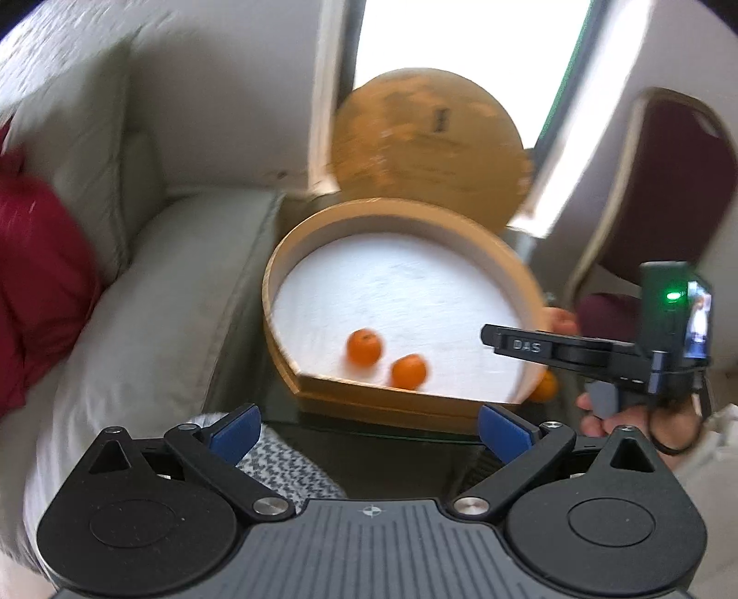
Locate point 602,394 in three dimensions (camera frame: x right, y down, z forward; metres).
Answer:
(0.161, 0.049, 0.200)

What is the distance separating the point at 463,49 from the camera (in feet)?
1.631

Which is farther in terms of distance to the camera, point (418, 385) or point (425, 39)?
point (425, 39)

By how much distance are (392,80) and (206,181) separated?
0.429 metres

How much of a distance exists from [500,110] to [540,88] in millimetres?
163

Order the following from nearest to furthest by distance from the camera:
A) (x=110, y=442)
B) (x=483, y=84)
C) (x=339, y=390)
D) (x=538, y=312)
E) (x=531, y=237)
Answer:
(x=110, y=442) < (x=339, y=390) < (x=538, y=312) < (x=483, y=84) < (x=531, y=237)

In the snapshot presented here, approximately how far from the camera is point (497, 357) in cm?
44.7

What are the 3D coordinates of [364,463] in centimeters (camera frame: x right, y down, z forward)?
(-2.2, 33.6, 78.8)

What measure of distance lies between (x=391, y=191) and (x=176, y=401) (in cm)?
45.3

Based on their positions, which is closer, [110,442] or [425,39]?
[110,442]

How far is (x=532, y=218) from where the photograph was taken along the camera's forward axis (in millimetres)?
745

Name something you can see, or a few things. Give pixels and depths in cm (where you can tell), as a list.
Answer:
- gold-rimmed round box (286, 263): 46.6 cm
- dark red chair (664, 184)
- grey sofa (152, 295): 42.1 cm
- houndstooth-clad knee (277, 466): 27.9 cm
- red cushion (32, 286)

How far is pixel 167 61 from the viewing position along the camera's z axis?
15.64 inches

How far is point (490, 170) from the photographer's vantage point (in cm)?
54.0

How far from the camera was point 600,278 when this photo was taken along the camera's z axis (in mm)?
614

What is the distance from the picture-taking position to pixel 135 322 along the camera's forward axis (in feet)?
1.300

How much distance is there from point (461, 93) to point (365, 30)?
0.226m

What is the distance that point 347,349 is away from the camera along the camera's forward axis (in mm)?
395
